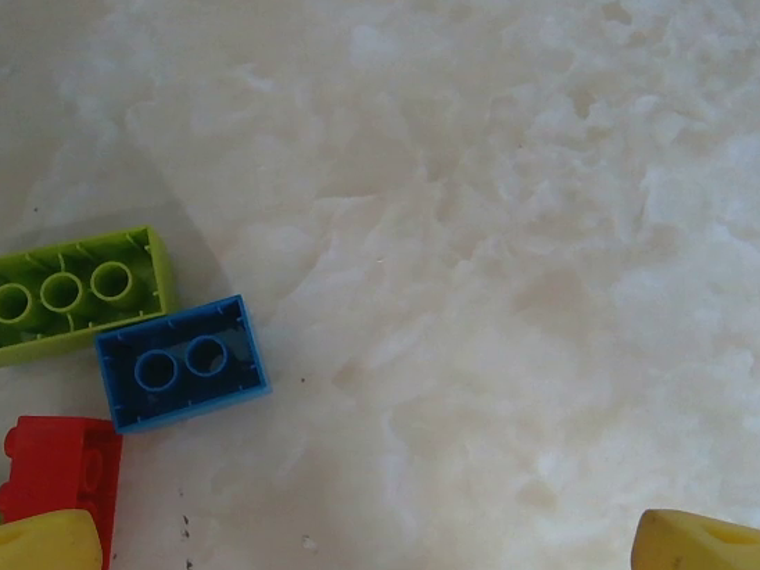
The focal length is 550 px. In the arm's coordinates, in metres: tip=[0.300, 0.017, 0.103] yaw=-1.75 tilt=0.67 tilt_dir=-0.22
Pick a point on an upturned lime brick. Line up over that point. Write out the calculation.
Upturned lime brick: at (60, 293)
Going straight down, the gripper lands at: (357, 496)
Offset right in the image ~ -0.098 m
Offset up in the image ~ 0.067 m
Image right, in the arm's axes = (cos(yaw), sin(yaw)) = (cos(-1.75), sin(-1.75)) = (-0.178, -0.984)
Image up, in the arm's axes = (-sin(yaw), cos(yaw)) = (0.984, -0.178)
Move = offset right * image right + offset up * image up = -0.098 * (-0.178, -0.984) + 0.067 * (0.984, -0.178) = (0.083, 0.085) m
New position = tip + move = (0.300, 0.017) + (0.083, 0.085) = (0.383, 0.102) m
Distance to move = sqrt(0.083**2 + 0.085**2) = 0.119 m
Lined up to begin with (within 0.02 m)? 0.119 >= 0.02, so no
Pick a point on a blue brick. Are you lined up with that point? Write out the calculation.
Blue brick: at (182, 362)
Going straight down, the gripper lands at: (357, 496)
Offset right in the image ~ -0.057 m
Offset up in the image ~ 0.043 m
Image right, in the arm's axes = (cos(yaw), sin(yaw)) = (cos(-1.75), sin(-1.75)) = (-0.178, -0.984)
Image up, in the arm's axes = (-sin(yaw), cos(yaw)) = (0.984, -0.178)
Move = offset right * image right + offset up * image up = -0.057 * (-0.178, -0.984) + 0.043 * (0.984, -0.178) = (0.052, 0.048) m
New position = tip + move = (0.300, 0.017) + (0.052, 0.048) = (0.352, 0.065) m
Distance to move = sqrt(0.052**2 + 0.048**2) = 0.071 m
Lined up (within 0.02 m)? 0.071 >= 0.02, so no
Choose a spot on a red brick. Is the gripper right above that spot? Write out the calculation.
Red brick: at (60, 473)
Going straight down, the gripper lands at: (357, 496)
Offset right in the image ~ -0.086 m
Offset up in the image ~ 0.009 m
Image right, in the arm's axes = (cos(yaw), sin(yaw)) = (cos(-1.75), sin(-1.75)) = (-0.178, -0.984)
Image up, in the arm's axes = (-sin(yaw), cos(yaw)) = (0.984, -0.178)
Move = offset right * image right + offset up * image up = -0.086 * (-0.178, -0.984) + 0.009 * (0.984, -0.178) = (0.024, 0.083) m
New position = tip + move = (0.300, 0.017) + (0.024, 0.083) = (0.324, 0.100) m
Distance to move = sqrt(0.024**2 + 0.083**2) = 0.086 m
Lined up (within 0.02 m)? 0.086 >= 0.02, so no
